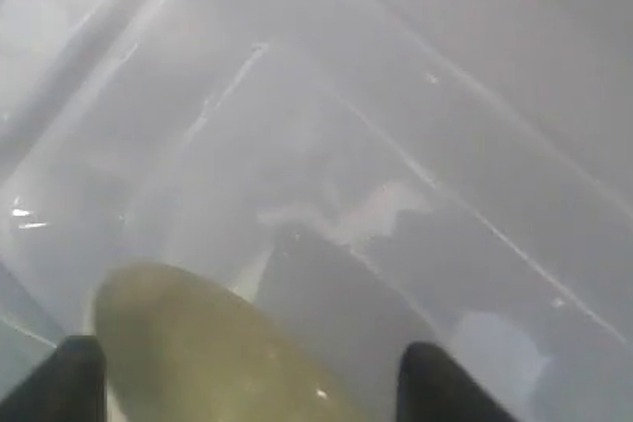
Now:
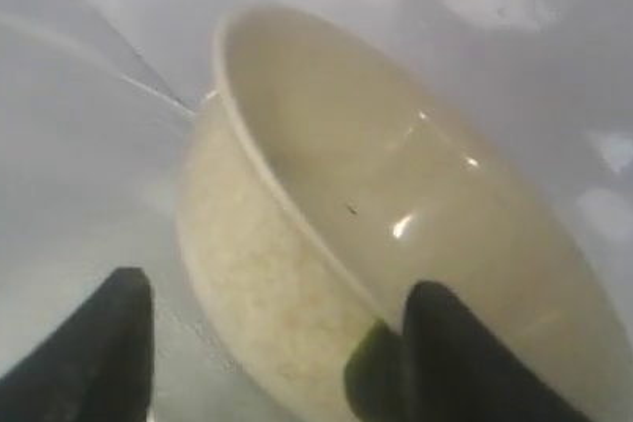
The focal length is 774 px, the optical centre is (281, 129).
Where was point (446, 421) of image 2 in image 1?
on the gripper
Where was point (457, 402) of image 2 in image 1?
on the gripper
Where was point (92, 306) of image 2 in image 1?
on the gripper
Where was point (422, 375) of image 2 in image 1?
on the gripper
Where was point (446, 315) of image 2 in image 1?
on the gripper
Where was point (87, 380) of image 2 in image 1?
on the gripper
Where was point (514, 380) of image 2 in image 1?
on the gripper
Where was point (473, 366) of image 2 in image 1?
on the gripper
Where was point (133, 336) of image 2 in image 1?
on the gripper
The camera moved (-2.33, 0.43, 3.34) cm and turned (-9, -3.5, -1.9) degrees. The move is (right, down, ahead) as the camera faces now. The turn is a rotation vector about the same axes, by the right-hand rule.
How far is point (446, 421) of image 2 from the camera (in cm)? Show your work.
Same point in image 1: it moves with the camera, so can't triangulate
Depth by eye ≈ 9.3 cm
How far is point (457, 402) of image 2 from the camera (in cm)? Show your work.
Same point in image 1: it moves with the camera, so can't triangulate
Depth by eye ≈ 8.9 cm
